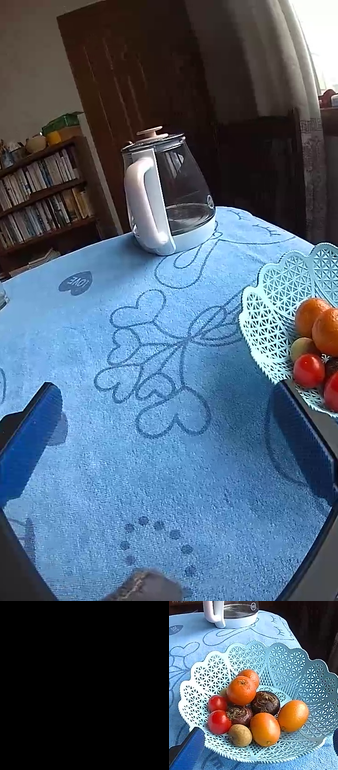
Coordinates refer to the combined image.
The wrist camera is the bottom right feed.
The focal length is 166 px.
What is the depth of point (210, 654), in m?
0.252
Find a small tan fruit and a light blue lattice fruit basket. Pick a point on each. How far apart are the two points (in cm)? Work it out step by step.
Small tan fruit: pixel (240, 735), depth ≈ 17.3 cm
Light blue lattice fruit basket: pixel (296, 668), depth ≈ 27.8 cm
Difference in the image plane ≈ 11.4 cm
Depth difference = 27.8 - 17.3 = 10.5 cm
Total distance = √(difference in the image plane² + depth difference²) = √(11.4² + 10.5²) = 15.5 cm
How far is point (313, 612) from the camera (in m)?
1.202
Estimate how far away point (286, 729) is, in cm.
20.1
